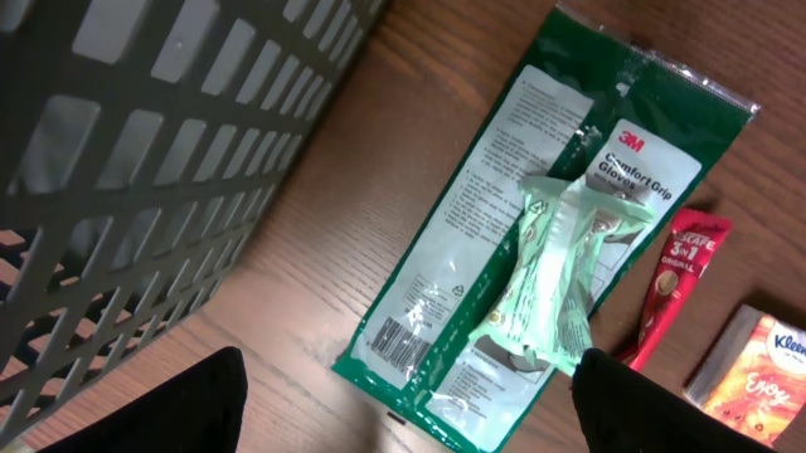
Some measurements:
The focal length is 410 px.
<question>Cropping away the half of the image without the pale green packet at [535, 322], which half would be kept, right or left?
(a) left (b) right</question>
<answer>b</answer>
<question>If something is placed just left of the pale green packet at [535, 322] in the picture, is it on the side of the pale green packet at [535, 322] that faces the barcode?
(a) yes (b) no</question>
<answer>a</answer>
